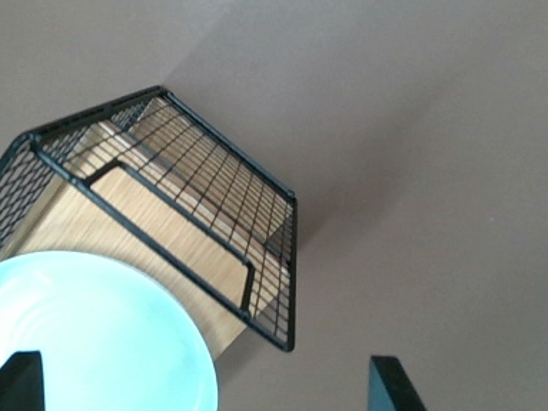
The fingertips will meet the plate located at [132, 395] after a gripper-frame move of 7 centimeters left, 12 centimeters down and 20 centimeters forward.
